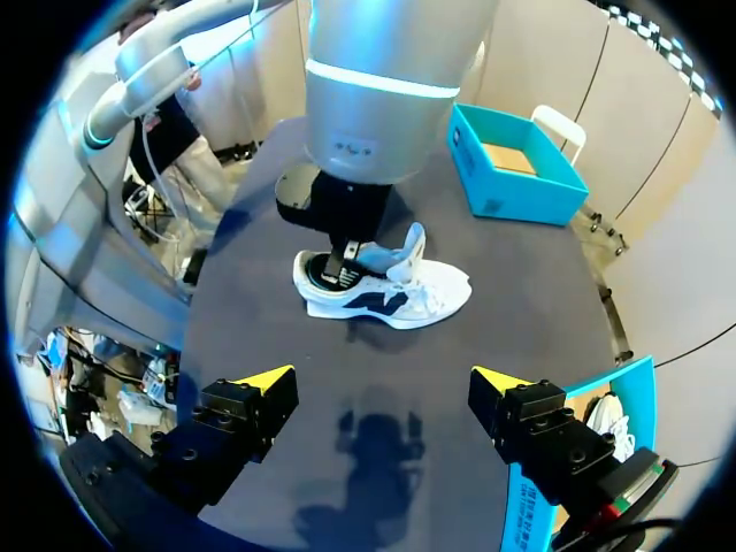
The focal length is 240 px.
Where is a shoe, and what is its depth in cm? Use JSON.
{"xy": [420, 292], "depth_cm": 36.5}
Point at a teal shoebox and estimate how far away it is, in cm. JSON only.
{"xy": [547, 196], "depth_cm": 44.1}
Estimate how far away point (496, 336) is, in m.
0.401
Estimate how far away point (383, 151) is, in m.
0.132
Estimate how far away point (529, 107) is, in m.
1.244
